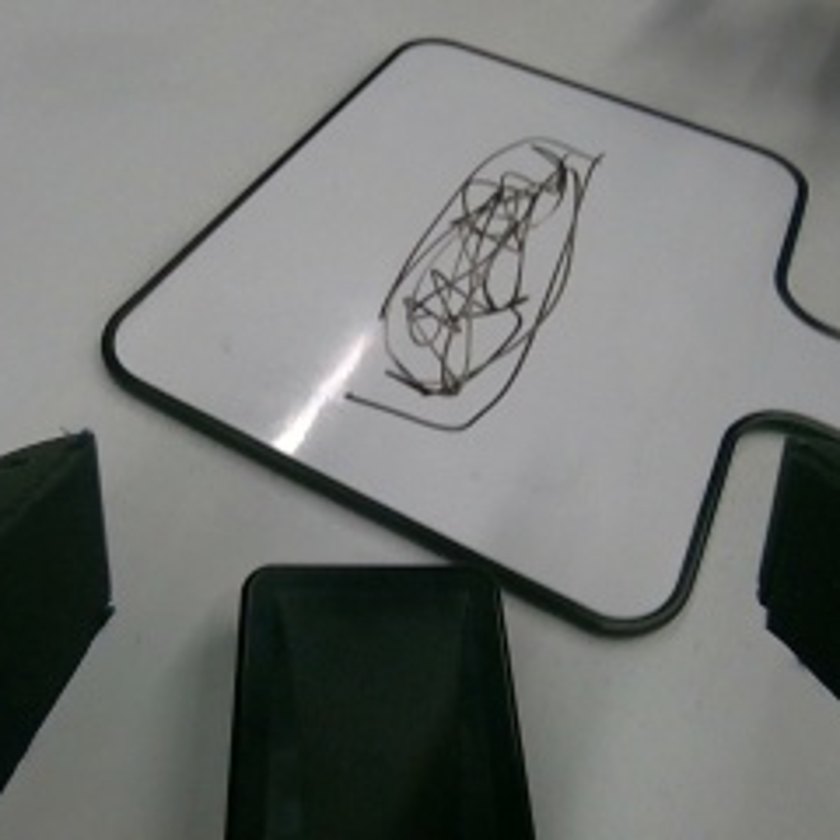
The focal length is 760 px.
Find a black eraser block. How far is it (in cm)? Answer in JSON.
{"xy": [376, 701], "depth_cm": 13.0}
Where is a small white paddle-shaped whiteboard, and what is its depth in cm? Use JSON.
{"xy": [292, 299], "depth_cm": 22.0}
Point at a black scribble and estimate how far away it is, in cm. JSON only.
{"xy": [484, 281], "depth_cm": 23.0}
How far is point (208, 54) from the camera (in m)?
0.30
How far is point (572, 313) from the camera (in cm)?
22.4
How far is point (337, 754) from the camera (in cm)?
12.5
